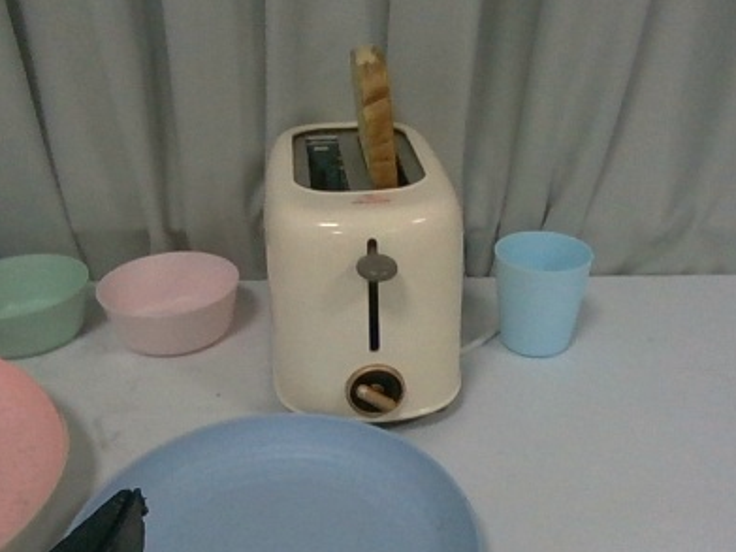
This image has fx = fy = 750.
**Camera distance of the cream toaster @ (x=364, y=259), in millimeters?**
455 millimeters

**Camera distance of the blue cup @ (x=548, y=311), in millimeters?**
590 millimeters

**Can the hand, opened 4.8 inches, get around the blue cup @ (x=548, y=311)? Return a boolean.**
true

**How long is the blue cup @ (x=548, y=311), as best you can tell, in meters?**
0.105 meters

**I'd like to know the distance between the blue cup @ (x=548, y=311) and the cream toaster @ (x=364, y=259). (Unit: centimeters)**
20.1 centimeters

